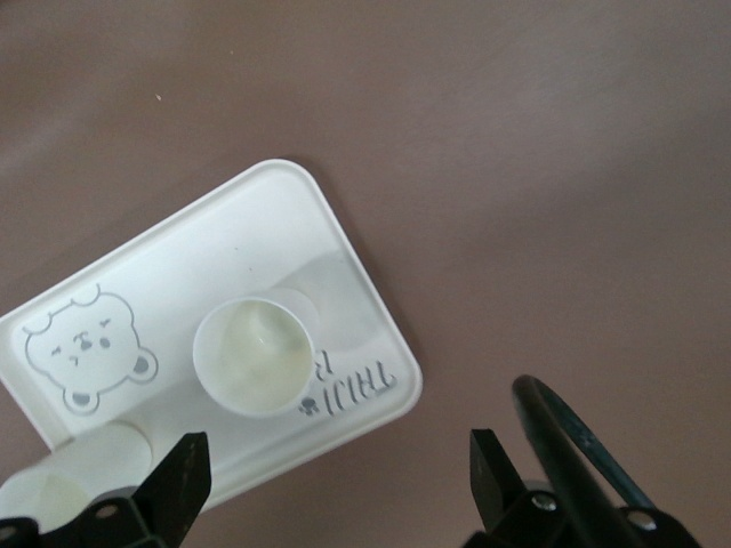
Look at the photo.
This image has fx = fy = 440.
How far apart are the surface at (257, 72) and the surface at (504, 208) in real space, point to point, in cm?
20.7cm
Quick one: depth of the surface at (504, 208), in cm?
32.8cm
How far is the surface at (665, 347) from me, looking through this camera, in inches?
13.3in
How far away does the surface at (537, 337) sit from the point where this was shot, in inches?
13.5in
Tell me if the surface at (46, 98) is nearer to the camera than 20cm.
no
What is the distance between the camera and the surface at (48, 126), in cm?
33.6cm
